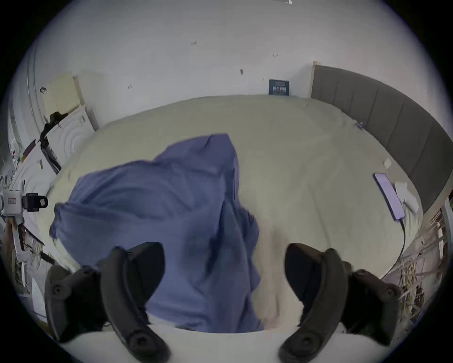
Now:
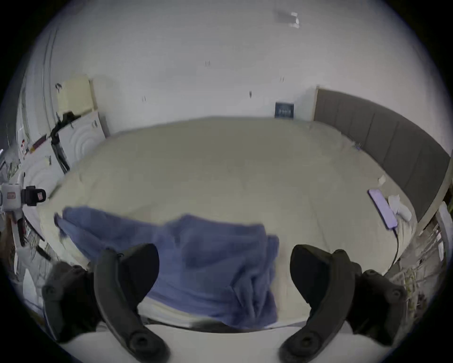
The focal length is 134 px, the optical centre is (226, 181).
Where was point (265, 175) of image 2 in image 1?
[255, 155]
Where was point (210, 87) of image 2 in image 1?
[198, 67]
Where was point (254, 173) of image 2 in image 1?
[243, 153]
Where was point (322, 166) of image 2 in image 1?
[321, 144]
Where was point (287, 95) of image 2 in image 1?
[282, 73]
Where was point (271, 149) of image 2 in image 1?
[263, 126]
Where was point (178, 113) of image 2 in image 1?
[166, 97]
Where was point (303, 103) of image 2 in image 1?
[299, 80]
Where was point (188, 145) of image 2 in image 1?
[173, 128]
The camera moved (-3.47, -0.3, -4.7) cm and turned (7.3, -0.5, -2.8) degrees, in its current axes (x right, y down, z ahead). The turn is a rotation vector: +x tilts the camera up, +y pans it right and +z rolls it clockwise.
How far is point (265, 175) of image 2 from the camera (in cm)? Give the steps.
In image 1: (255, 155)
Lens distortion: small
Without the rotation = (255, 155) rotated by (-7.3, 0.5, 2.8) degrees = (257, 174)
Parallax in x = 257 - 265 = -8 px, too small to triangulate
Estimated depth ~ 37.8 cm
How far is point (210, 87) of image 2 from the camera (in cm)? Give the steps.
In image 1: (198, 67)
Lens distortion: too large to triangulate
Estimated depth ~ 93.7 cm
